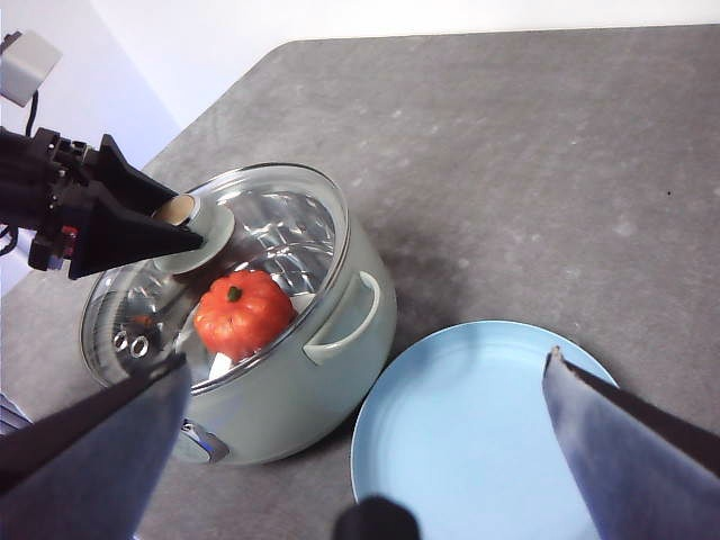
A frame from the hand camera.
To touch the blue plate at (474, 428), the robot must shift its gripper 0.081 m to the right, 0.184 m down and 0.204 m forward.
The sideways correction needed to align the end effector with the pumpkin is 0.101 m to the left.
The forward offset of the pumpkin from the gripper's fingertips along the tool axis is 0.256 m.
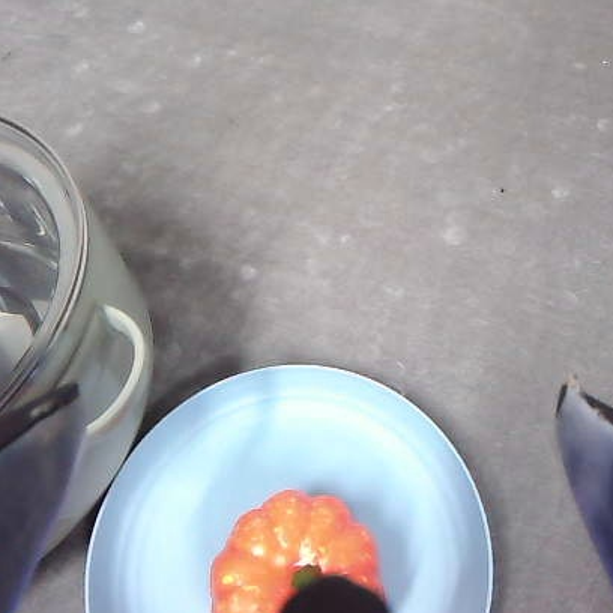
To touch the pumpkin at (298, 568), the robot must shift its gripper 0.011 m to the left, 0.157 m down and 0.115 m forward.
